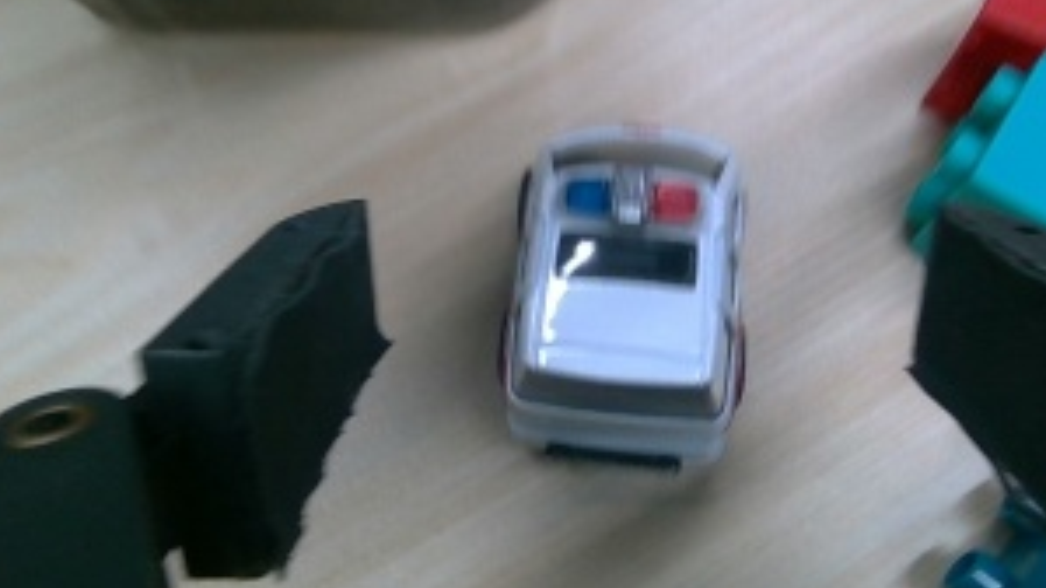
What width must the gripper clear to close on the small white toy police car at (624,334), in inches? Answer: 1.3 inches
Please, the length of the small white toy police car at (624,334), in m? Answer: 0.051 meters
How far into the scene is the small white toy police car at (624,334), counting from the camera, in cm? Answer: 10.7 centimeters
